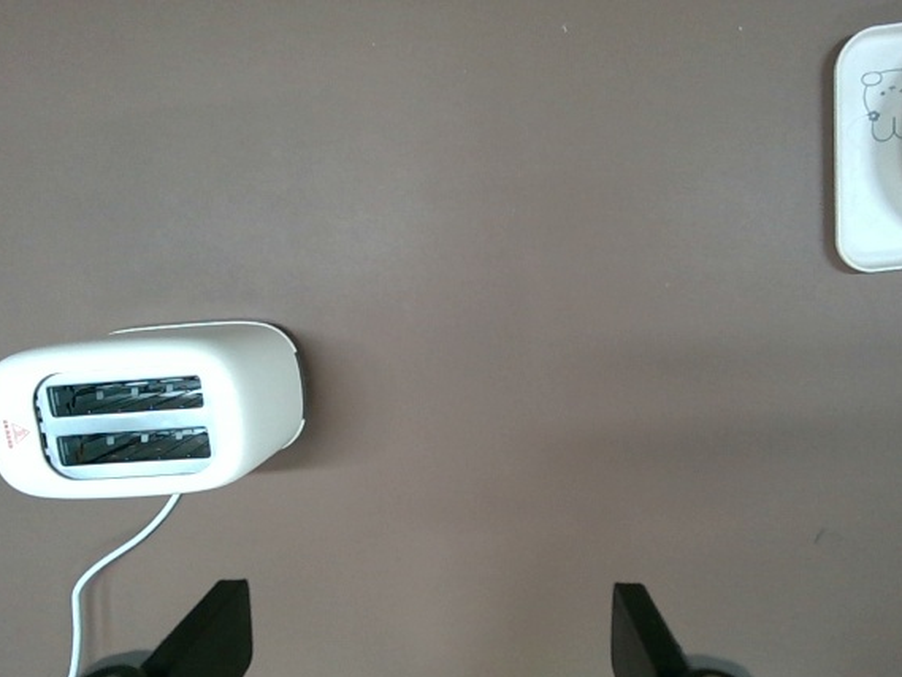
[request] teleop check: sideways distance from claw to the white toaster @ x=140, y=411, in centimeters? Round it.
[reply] 26 centimeters left
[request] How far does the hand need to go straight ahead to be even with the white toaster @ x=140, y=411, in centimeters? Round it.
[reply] 34 centimeters
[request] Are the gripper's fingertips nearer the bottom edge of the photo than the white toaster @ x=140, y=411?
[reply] yes
